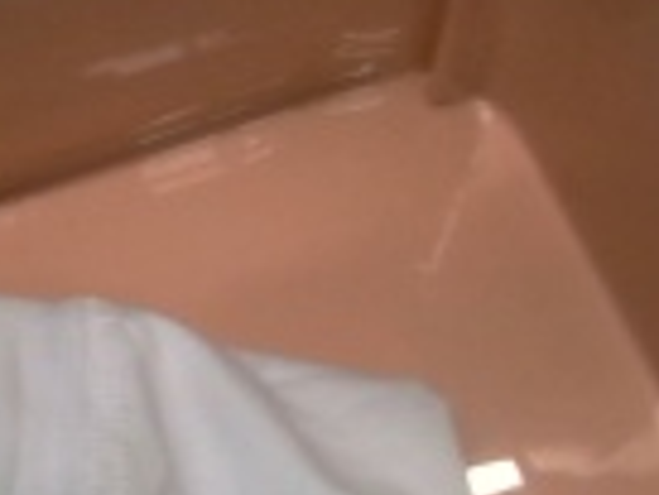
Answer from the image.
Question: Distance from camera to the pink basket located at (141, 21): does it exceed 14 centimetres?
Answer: Yes

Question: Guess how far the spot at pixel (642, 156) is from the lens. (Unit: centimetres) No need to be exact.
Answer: Estimated at 18 centimetres.

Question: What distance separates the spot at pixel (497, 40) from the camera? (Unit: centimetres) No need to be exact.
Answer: It's roughly 20 centimetres from the lens.

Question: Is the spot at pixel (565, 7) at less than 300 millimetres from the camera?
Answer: Yes

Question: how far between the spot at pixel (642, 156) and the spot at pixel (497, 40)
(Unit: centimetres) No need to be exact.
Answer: Somewhere around 4 centimetres.

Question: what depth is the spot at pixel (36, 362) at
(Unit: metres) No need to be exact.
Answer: 0.13 metres.

